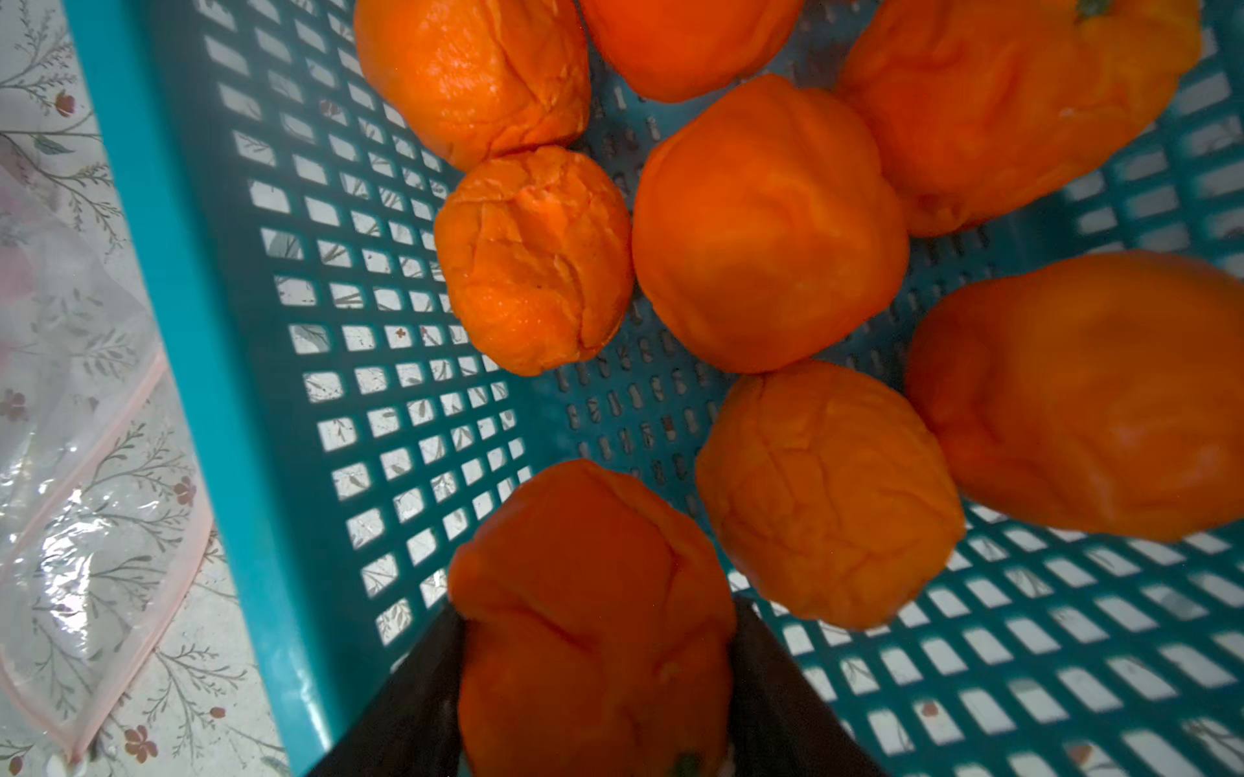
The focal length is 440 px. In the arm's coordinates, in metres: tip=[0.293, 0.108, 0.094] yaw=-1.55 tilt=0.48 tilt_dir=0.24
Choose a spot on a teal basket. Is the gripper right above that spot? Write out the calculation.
Teal basket: at (189, 281)
Going straight down, the gripper lands at: (606, 629)
Offset right in the picture: about -0.078 m
Offset up in the picture: about 0.068 m
Picture right, in the arm's axes = (cos(yaw), sin(yaw)) = (cos(-1.55), sin(-1.55)) = (0.021, -1.000)
Picture up, in the arm's axes = (-sin(yaw), cos(yaw)) = (1.000, 0.021)
Move = offset right * picture right + offset up * picture up = -0.078 * (0.021, -1.000) + 0.068 * (1.000, 0.021) = (0.066, 0.079) m
New position = tip + move = (0.293, 0.108) + (0.066, 0.079) = (0.359, 0.187) m
Length of the move = sqrt(0.066^2 + 0.079^2) = 0.103 m
Lined up (within 0.02 m)? 0.103 >= 0.02, so no
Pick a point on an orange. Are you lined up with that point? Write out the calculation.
Orange: at (593, 671)
Going straight down, the gripper lands at: (606, 629)
Offset right in the picture: about 0.001 m
Offset up in the picture: about 0.007 m, ignoring height (the point only appears below the landing spot because of the viewpoint)
Picture right, in the arm's axes = (cos(yaw), sin(yaw)) = (cos(-1.55), sin(-1.55)) = (0.021, -1.000)
Picture up, in the arm's axes = (-sin(yaw), cos(yaw)) = (1.000, 0.021)
Move = offset right * picture right + offset up * picture up = 0.001 * (0.021, -1.000) + 0.007 * (1.000, 0.021) = (0.007, -0.001) m
New position = tip + move = (0.293, 0.108) + (0.007, -0.001) = (0.300, 0.107) m
Length of the move = sqrt(0.007^2 + (-0.001)^2) = 0.007 m
Lined up (within 0.02 m)? 0.007 < 0.02, so yes
